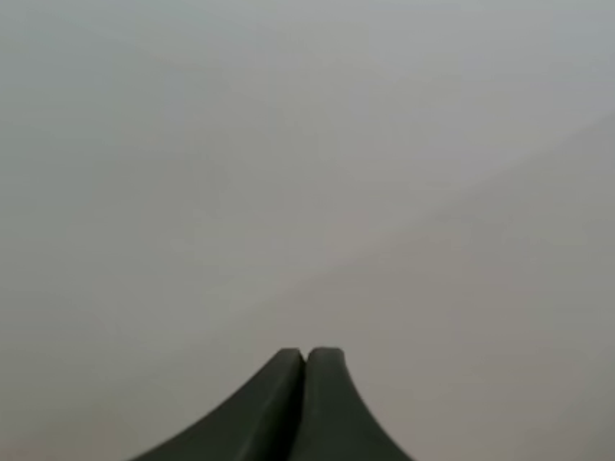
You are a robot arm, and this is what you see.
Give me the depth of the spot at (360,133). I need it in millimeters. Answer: 355 mm.
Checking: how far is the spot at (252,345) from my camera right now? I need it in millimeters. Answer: 445 mm.
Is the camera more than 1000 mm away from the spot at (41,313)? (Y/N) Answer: N.
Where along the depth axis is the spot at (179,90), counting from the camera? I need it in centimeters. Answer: 34.9 cm.
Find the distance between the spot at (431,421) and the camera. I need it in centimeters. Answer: 47.8 cm.
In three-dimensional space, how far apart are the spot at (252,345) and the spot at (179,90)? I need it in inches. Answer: 8.0 in.
